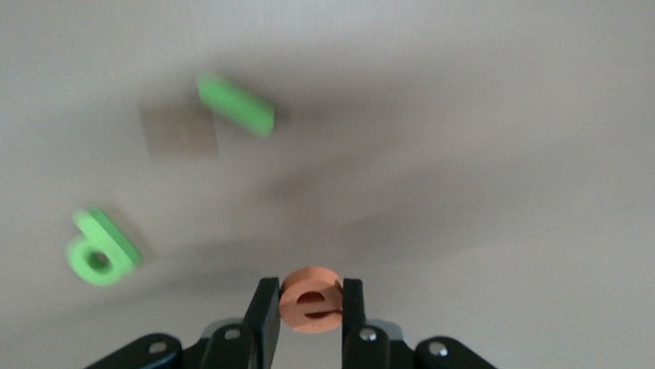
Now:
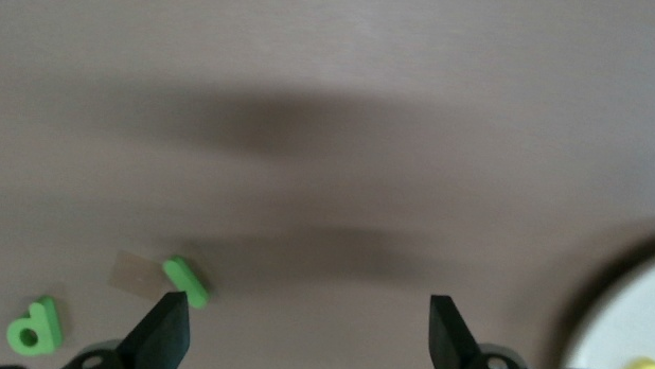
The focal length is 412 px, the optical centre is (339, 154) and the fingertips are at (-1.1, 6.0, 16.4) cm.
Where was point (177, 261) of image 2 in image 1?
[213, 80]
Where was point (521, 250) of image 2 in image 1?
out of view
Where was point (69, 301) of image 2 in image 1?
[120, 204]
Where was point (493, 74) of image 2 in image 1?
out of view
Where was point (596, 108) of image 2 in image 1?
out of view
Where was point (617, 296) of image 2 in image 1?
out of view
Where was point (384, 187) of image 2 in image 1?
out of view
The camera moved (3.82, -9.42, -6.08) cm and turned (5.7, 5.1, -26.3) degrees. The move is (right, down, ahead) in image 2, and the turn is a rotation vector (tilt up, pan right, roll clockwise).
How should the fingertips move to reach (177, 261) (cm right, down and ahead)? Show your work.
Same point in image 1: (213, 80)
Lens distortion: small
Corrected for the turn = (213, 80) rotated by (-5.7, -5.1, 26.3) degrees = (213, 62)
Shift in y = 62 - 261 = -199 px
Pixels from centre = 62 - 154 = -92 px
Depth = (focal length * move down - pixels from centre * move ahead) / shift = (412 * (-9.42) - (-92) * (-6.08)) / (-199) = (-3881.04 - 559.36) / (-199) = -4440.4 / (-199) = 22.3 cm
Right of the camera = (x - centre x) * depth / focal length = (177 - 339) * 22.3 / 412 = -8.8 cm
Down from the camera = (y - centre y) * depth / focal length = (261 - 154) * 22.3 / 412 = 5.8 cm
From the fingertips = (right, down, depth) - fingertips = (-8.8, 5.8, 22.3) - (-1.1, 6.0, 16.4) = (-7.7, -0.2, 5.9) cm
Between the fingers? no
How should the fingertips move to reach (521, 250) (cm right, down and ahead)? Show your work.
Same point in image 1: out of view, so can't triangulate
Estimated depth: about 23.6 cm
Right of the camera = (x - centre x) * depth / focal length = (521 - 339) * 23.6 / 412 = 10.4 cm
Down from the camera = (y - centre y) * depth / focal length = (250 - 154) * 23.6 / 412 = 5.5 cm
From the fingertips = (right, down, depth) - fingertips = (10.4, 5.5, 23.6) - (-1.1, 6.0, 16.4) = (11.5, -0.5, 7.2) cm
Between the fingers? no
